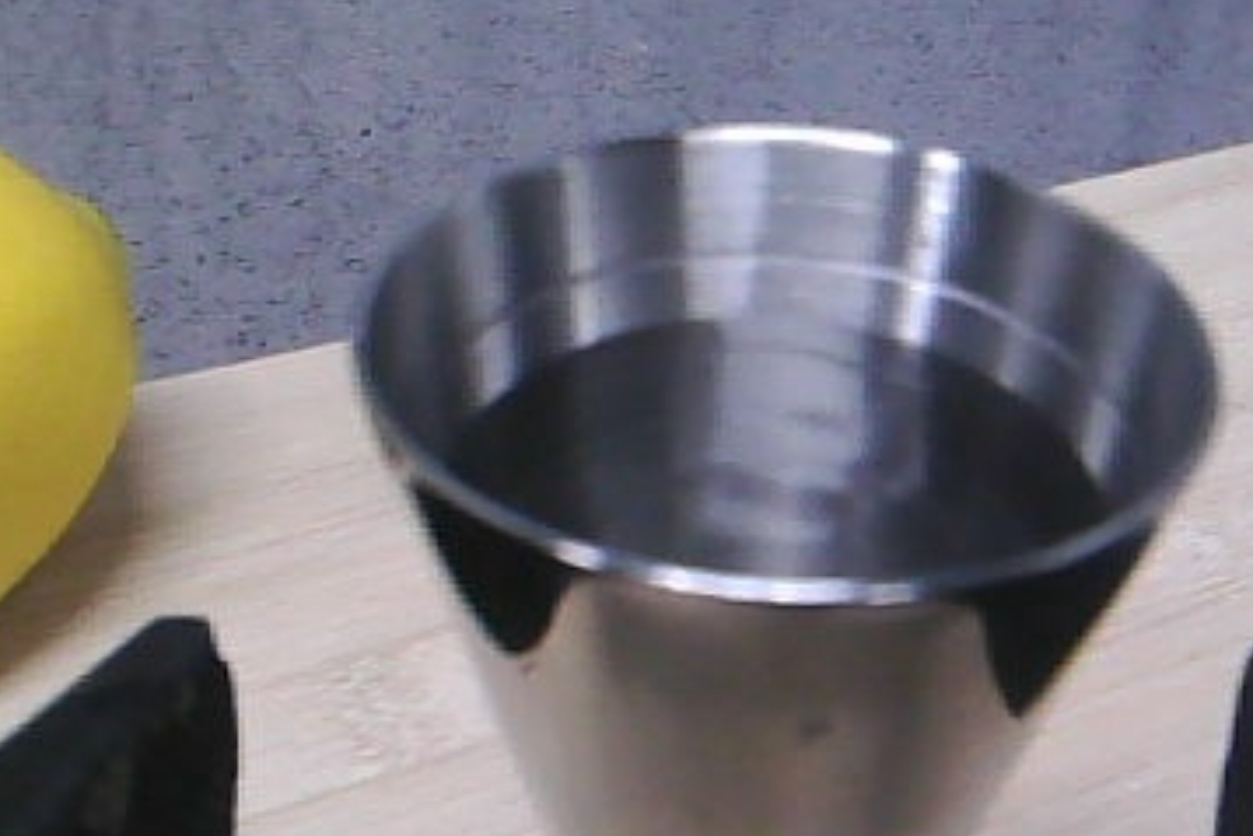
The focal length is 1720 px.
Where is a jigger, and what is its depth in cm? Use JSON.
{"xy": [792, 431], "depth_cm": 11.2}
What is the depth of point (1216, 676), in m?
0.241
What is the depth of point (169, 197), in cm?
38.1
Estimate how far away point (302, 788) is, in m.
0.213
